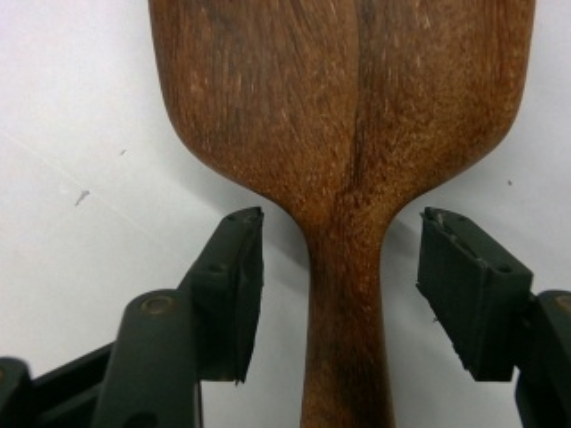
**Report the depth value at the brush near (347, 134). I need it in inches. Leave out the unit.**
2.7

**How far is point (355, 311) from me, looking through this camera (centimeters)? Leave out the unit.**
7.7

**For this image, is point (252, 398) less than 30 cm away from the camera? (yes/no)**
Yes.

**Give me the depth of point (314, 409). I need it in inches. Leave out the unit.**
3.2

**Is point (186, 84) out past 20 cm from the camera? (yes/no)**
No.

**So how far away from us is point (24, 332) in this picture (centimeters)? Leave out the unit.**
13.0

